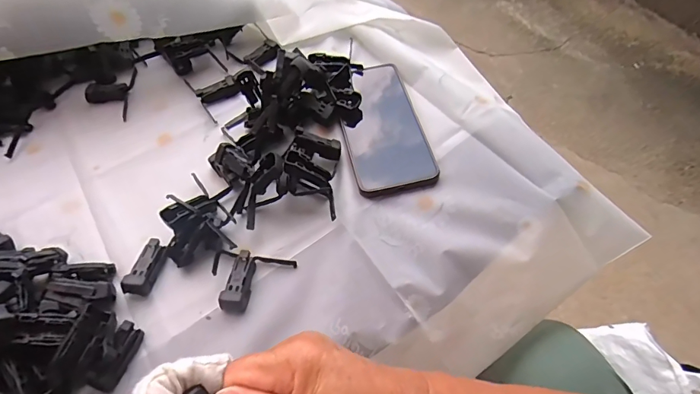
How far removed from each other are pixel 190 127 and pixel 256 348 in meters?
0.254

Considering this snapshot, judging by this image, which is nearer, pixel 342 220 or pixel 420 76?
pixel 342 220

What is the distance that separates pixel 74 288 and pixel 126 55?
30.7 centimetres

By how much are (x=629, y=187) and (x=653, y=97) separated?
337mm

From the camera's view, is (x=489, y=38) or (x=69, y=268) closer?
(x=69, y=268)

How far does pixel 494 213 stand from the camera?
36.8 centimetres

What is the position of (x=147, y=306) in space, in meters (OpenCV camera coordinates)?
(-0.166, 0.090, 0.349)

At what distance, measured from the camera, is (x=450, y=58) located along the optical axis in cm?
53.3

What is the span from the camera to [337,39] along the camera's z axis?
1.695 feet

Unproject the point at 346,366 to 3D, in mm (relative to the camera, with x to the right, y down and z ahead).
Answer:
(-2, 93, 232)

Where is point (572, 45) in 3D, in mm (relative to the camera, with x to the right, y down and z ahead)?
(712, -486, 1361)

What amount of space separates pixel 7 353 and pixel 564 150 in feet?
3.695

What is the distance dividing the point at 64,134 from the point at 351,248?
34.8 centimetres

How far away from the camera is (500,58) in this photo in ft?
4.348

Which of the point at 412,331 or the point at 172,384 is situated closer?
the point at 172,384

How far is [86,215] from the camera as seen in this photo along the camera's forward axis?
0.403 metres

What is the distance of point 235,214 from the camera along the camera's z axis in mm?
388

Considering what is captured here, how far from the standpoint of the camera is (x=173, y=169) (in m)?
0.428

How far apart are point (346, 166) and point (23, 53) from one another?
36.5 centimetres

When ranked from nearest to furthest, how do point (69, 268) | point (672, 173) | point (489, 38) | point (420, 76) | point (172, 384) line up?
1. point (172, 384)
2. point (69, 268)
3. point (420, 76)
4. point (672, 173)
5. point (489, 38)

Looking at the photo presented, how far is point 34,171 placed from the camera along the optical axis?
43.7 cm

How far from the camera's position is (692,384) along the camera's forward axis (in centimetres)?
54.4

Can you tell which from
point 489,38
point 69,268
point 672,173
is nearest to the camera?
point 69,268
